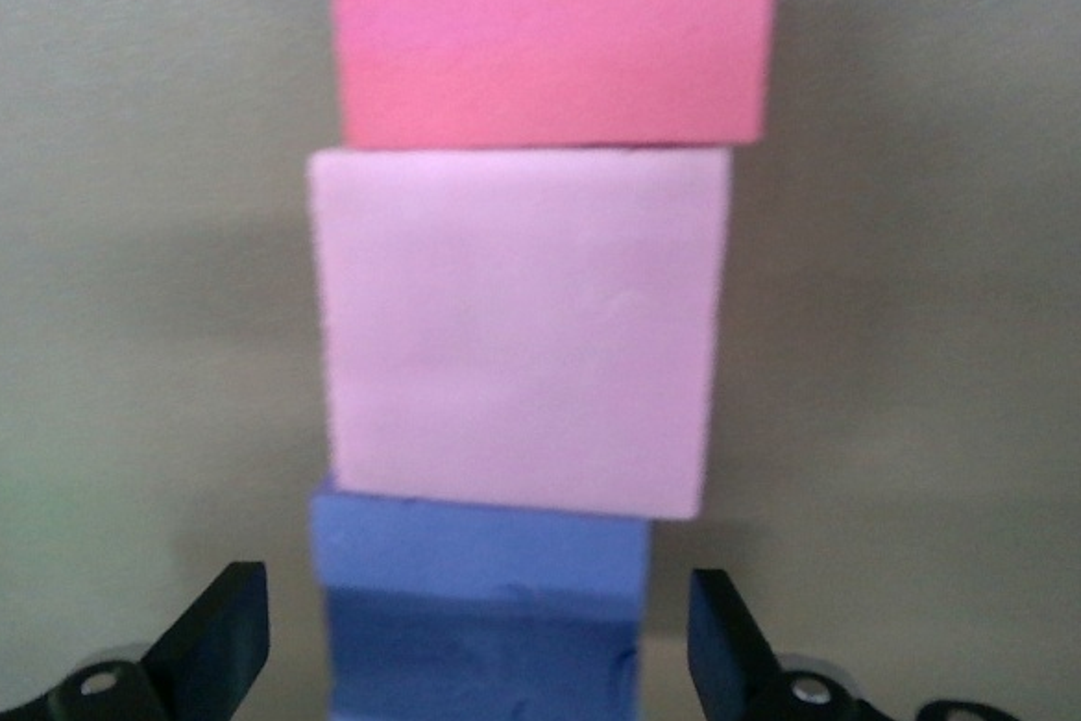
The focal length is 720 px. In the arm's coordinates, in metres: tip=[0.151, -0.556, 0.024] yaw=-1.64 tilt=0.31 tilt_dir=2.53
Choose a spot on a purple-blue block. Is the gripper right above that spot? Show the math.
Purple-blue block: at (483, 649)
Spot straight below the gripper: (480, 604)
Offset right in the image ≈ 0.007 m
Offset up in the image ≈ 0.017 m (measured in the arm's xy plane; from this camera angle, the point appears below the landing spot)
Image right, in the arm's axes = (cos(yaw), sin(yaw)) = (cos(-1.64), sin(-1.64)) = (-0.069, -0.998)
Image up, in the arm's axes = (-sin(yaw), cos(yaw)) = (0.998, -0.069)
Move = offset right * image right + offset up * image up = 0.007 * (-0.069, -0.998) + 0.017 * (0.998, -0.069) = (0.016, -0.008) m
Target = tip + move = (0.151, -0.556) + (0.016, -0.008) = (0.167, -0.564) m
Distance to move = sqrt(0.016^2 + (-0.008)^2) = 0.018 m
Lined up (within 0.02 m)? 0.018 < 0.02, so yes
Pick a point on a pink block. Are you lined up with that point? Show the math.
Pink block: at (520, 326)
Spot straight below the gripper: (480, 604)
Offset right in the image ≈ 0.015 m
Offset up in the image ≈ 0.078 m
Image right, in the arm's axes = (cos(yaw), sin(yaw)) = (cos(-1.64), sin(-1.64)) = (-0.069, -0.998)
Image up, in the arm's axes = (-sin(yaw), cos(yaw)) = (0.998, -0.069)
Move = offset right * image right + offset up * image up = 0.015 * (-0.069, -0.998) + 0.078 * (0.998, -0.069) = (0.077, -0.020) m
Target = tip + move = (0.151, -0.556) + (0.077, -0.020) = (0.228, -0.576) m
Distance to move = sqrt(0.077^2 + (-0.020)^2) = 0.080 m
Lined up (within 0.02 m)? 0.080 >= 0.02, so no
